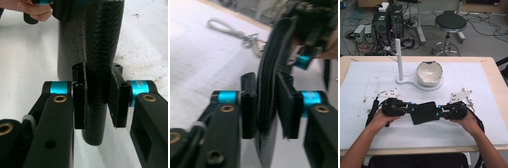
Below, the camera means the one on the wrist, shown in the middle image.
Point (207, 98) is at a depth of 19.2 centimeters.
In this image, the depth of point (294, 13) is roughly 20.7 centimeters.
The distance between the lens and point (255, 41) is 36.9 centimeters.
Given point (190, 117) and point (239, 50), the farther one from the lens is point (239, 50).
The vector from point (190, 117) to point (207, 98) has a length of 3.5 centimeters.
